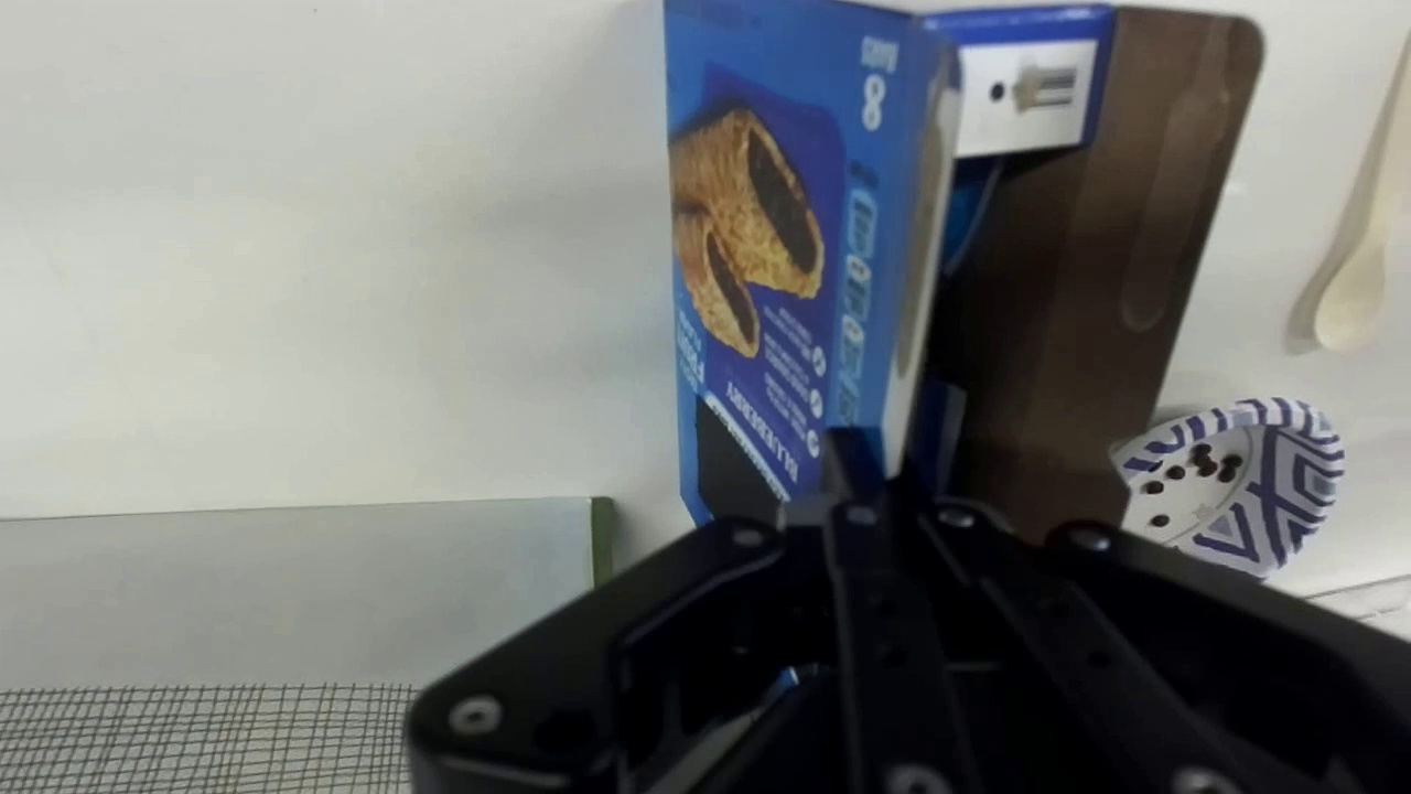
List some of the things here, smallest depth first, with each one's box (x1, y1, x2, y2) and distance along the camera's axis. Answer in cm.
wooden spoon: [1314, 43, 1411, 352], 38.0 cm
blue patterned bowl: [1111, 397, 1345, 578], 43.9 cm

